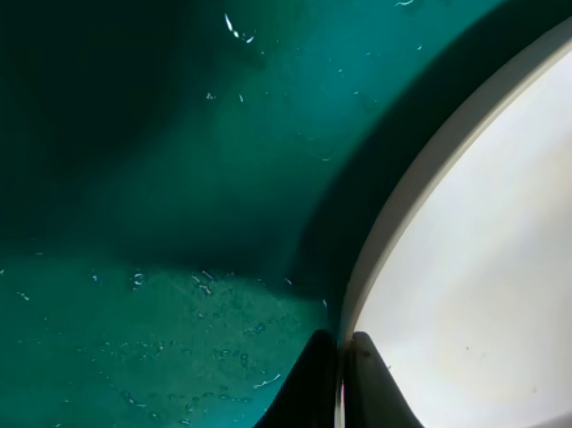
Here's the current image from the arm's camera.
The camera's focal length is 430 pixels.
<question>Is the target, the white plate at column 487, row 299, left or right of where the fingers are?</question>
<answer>right</answer>
